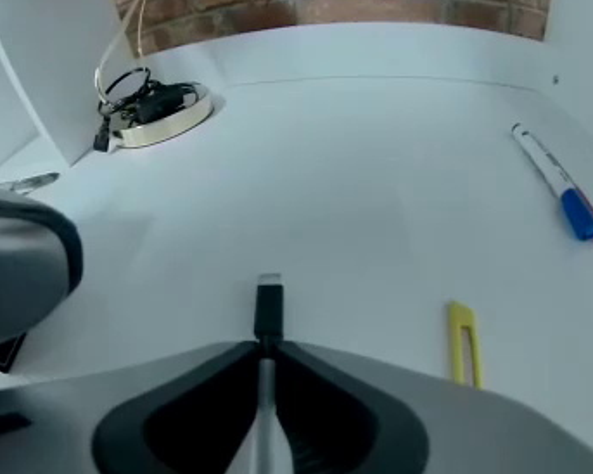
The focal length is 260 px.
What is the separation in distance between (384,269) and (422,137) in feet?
0.506

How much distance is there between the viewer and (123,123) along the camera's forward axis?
0.247m

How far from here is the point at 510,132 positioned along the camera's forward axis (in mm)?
223

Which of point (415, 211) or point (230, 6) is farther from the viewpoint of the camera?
point (230, 6)

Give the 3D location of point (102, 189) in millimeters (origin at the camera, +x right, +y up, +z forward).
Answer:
(-195, 45, 219)

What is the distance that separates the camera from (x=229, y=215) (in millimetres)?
178

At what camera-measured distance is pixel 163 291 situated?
140 millimetres

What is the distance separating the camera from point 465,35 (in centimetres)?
27.9

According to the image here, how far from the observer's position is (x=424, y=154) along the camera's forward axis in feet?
0.676

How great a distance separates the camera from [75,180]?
24.0 cm

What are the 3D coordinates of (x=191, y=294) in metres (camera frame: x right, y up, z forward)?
(-0.059, -0.033, 0.138)

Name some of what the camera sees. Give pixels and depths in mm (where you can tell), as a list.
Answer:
- white desk (379,182): 187 mm
- pen (263,448)
- blue-red marker (564,196)

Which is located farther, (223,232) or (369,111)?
(369,111)

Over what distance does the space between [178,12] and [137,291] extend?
1.621 ft

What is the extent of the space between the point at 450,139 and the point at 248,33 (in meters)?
0.321

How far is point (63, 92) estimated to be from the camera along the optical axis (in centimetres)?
22.9

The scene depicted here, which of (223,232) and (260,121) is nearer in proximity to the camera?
(223,232)

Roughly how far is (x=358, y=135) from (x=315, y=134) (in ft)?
0.136
